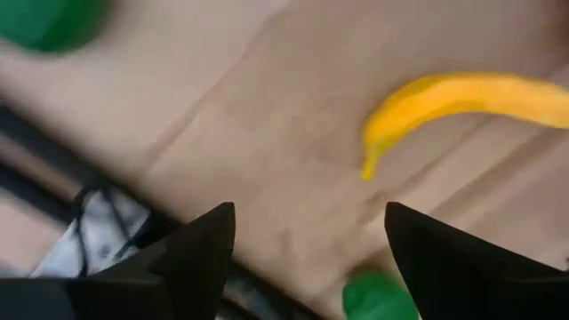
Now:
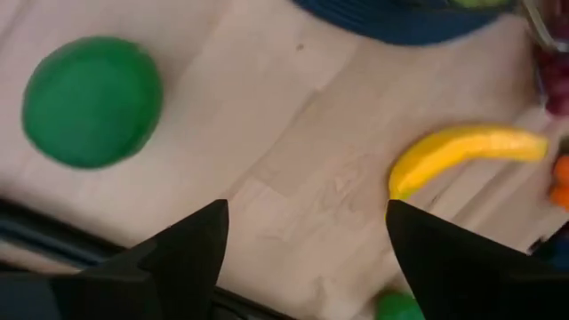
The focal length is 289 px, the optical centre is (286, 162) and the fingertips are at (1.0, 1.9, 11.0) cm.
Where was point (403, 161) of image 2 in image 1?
[383, 107]
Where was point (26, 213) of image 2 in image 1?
out of view
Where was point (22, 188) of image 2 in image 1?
out of view
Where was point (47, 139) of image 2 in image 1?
out of view
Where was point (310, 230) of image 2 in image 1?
[275, 176]
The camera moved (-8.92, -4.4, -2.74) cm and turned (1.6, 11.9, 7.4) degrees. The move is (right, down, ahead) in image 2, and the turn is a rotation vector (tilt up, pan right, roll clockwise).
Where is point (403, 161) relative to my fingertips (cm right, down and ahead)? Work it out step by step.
Same point in image 1: (383, 107)
Lens distortion: small
Corrected for the turn = (383, 107) rotated by (-1.6, -11.9, -7.4) degrees = (313, 110)
Parallax in x = 313 - 403 = -90 px
Pixels from centre = 313 - 286 = 27 px
Depth = (focal length * move right - pixels from centre * move ahead) / parallax = (289 * (-8.92) - 27 * (-2.74)) / (-90) = (-2577.88 - (-73.98)) / (-90) = -2503.9 / (-90) = 27.8 cm
Right of the camera = (x - centre x) * depth / focal length = (403 - 286) * 27.8 / 289 = 11.3 cm
Down from the camera = (y - centre y) * depth / focal length = (161 - 162) * 27.8 / 289 = -0.1 cm
Offset = (right, down, depth) - fingertips = (11.3, -0.1, 27.8) - (1.0, 1.9, 11.0) = (10.3, -2.0, 16.8) cm
Is that point where the fingertips would close? no
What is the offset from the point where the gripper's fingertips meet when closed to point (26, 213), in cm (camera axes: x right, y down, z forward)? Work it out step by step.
Same point in image 1: out of view, so can't triangulate
Depth ≈ 21.3 cm
Right of the camera ≈ -19.5 cm
Down from the camera ≈ 3.8 cm
Offset = (right, down, depth) - fingertips = (-19.5, 3.8, 21.3) - (1.0, 1.9, 11.0) = (-20.5, 1.9, 10.3) cm
Is that point where the fingertips would close? no
